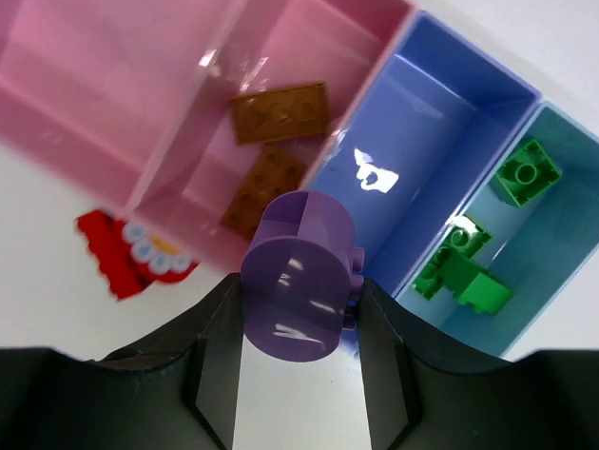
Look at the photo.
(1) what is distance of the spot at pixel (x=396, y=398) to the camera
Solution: 7.7 cm
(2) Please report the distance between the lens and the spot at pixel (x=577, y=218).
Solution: 21.6 cm
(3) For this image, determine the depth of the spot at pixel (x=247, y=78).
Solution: 24.9 cm
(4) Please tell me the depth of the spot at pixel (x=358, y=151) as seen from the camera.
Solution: 25.7 cm
